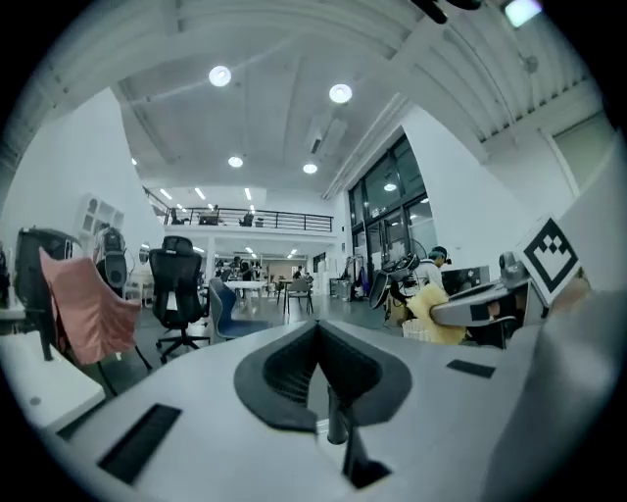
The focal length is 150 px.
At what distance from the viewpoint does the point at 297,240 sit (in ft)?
17.406

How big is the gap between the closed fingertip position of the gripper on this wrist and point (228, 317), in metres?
1.206

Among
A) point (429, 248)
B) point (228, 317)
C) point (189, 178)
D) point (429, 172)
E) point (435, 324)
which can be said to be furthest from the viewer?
point (189, 178)

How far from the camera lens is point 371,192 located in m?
4.183

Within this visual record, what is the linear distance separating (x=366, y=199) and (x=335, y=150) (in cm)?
180.6

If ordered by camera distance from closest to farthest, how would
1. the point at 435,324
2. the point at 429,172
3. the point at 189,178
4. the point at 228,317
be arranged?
the point at 435,324 → the point at 228,317 → the point at 429,172 → the point at 189,178

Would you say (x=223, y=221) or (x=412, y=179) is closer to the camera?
(x=412, y=179)

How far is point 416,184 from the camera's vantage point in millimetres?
2711

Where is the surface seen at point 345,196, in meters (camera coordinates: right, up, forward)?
(1.149, 1.972, 5.196)

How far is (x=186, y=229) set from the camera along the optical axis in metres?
4.301

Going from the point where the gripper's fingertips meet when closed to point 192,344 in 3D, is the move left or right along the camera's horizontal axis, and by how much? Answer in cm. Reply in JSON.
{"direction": "left", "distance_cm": 120.7}

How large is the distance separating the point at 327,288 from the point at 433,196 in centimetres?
397.9

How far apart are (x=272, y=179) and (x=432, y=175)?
16.143ft

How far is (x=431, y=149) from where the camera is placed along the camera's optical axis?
1.938 meters

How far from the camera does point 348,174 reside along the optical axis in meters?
4.580

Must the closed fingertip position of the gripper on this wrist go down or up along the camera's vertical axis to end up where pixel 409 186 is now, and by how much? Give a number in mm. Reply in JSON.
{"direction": "up", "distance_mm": 1518}

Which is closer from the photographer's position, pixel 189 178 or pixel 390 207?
pixel 390 207

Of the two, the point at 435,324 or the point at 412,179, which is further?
the point at 412,179

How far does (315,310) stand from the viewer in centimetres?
315.6

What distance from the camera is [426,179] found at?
215.9 cm

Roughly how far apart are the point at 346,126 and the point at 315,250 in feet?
13.991

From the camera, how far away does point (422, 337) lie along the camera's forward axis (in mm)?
798

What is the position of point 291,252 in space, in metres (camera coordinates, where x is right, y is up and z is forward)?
(-0.881, -0.095, 5.683)

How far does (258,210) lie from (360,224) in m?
3.658

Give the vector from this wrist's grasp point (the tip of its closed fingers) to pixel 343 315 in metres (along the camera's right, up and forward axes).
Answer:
(0.575, -1.248, 2.662)

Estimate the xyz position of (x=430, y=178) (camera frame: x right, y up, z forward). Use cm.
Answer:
(207.7, 127.1, 208.2)

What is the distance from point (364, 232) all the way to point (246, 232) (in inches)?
157.40
